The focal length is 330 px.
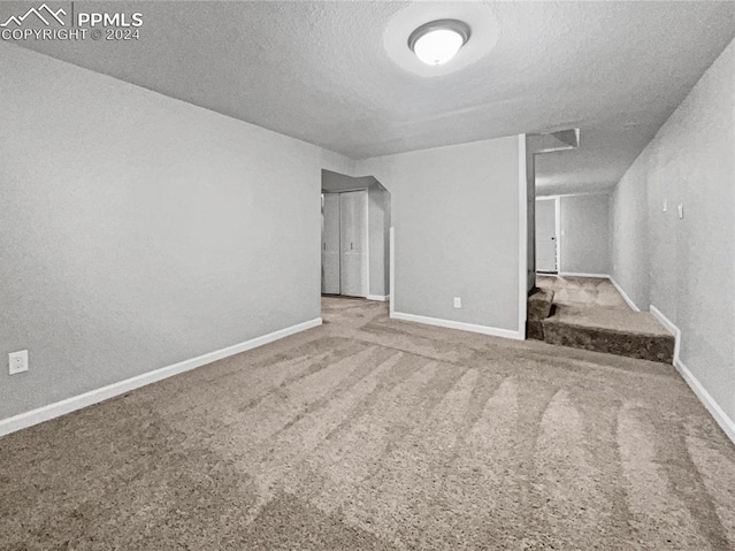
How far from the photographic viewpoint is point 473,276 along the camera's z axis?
12.9 feet

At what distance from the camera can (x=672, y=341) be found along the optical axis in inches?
111

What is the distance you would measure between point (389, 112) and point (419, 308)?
243cm

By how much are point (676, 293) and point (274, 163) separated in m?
3.94

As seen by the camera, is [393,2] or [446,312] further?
[446,312]

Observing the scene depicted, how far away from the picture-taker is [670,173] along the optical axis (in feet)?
9.91

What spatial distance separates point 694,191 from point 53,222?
4353 mm

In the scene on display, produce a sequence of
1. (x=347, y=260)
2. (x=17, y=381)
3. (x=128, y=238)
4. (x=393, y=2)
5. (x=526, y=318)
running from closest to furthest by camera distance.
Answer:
(x=393, y=2) < (x=17, y=381) < (x=128, y=238) < (x=526, y=318) < (x=347, y=260)

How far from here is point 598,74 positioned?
228 cm

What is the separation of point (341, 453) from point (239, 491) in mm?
492

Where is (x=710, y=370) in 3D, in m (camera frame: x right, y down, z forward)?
(2.19, 0.61, 2.12)

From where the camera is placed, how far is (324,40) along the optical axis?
1.88m

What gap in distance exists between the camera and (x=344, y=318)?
467 centimetres

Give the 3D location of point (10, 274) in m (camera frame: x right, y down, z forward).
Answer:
(-2.05, -0.01, 1.90)

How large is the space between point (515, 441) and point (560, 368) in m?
1.30

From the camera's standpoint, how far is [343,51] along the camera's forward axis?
6.51 feet

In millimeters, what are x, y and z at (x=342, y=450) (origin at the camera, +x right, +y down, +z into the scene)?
(-131, 907, 1716)

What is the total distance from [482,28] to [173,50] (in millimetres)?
1783

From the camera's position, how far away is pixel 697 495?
1390 mm

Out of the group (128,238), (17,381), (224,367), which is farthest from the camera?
(224,367)

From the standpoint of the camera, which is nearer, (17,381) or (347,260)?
(17,381)

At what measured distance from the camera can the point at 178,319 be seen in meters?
2.74

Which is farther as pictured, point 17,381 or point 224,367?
point 224,367
